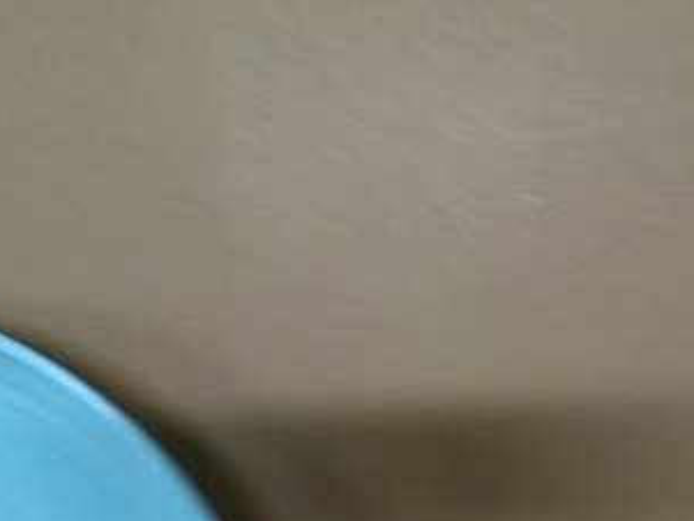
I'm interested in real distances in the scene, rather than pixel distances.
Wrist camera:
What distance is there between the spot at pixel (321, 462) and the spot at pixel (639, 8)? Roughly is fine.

0.13 meters

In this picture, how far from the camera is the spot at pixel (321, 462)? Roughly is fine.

0.21 meters

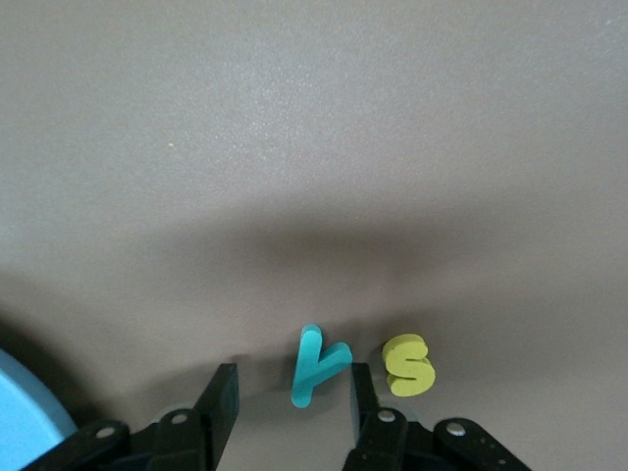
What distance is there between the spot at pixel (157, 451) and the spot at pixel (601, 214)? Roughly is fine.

0.18 meters

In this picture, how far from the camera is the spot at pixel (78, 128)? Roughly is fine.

0.15 meters

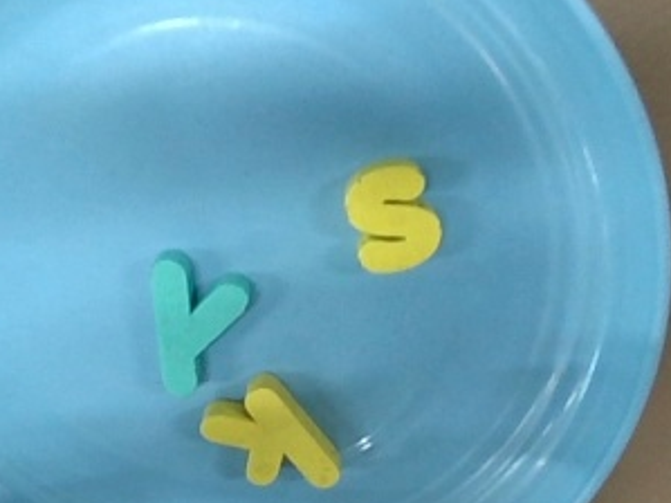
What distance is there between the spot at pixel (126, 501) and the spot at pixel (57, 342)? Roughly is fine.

0.05 meters

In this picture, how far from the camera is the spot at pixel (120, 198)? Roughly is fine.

0.20 meters

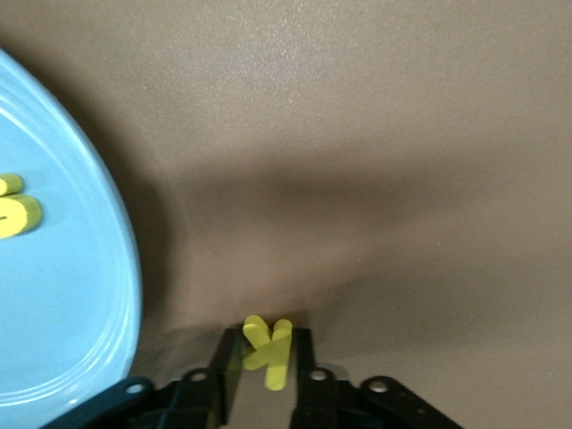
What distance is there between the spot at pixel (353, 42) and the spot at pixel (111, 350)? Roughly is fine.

0.16 meters

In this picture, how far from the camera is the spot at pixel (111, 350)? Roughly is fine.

0.15 meters

